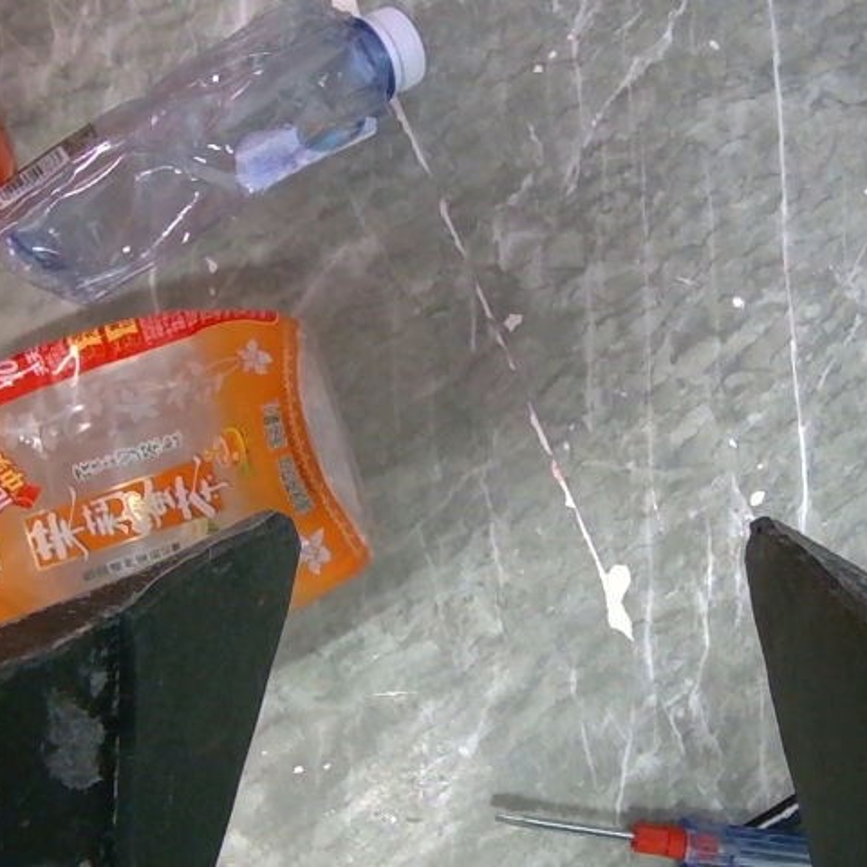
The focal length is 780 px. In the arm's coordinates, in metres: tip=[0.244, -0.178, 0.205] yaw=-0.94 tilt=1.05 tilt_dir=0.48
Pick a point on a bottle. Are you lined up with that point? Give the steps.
Bottle: pixel (279, 98)
Going straight down, the gripper lands at: (422, 538)
Gap right in the image ≈ -0.064 m
Gap up in the image ≈ 0.163 m
Image right, in the arm's axes = (cos(yaw), sin(yaw)) = (cos(-0.94), sin(-0.94)) = (0.590, -0.808)
Image up, in the arm's axes = (-sin(yaw), cos(yaw)) = (0.808, 0.590)
Move = gap right * image right + gap up * image up = -0.064 * (0.590, -0.808) + 0.163 * (0.808, 0.590) = (0.094, 0.148) m
New position = tip + move = (0.244, -0.178) + (0.094, 0.148) = (0.338, -0.030) m
Distance to move = sqrt(0.094^2 + 0.148^2) = 0.175 m
Lined up (within 0.02 m)? 0.175 >= 0.02, so no
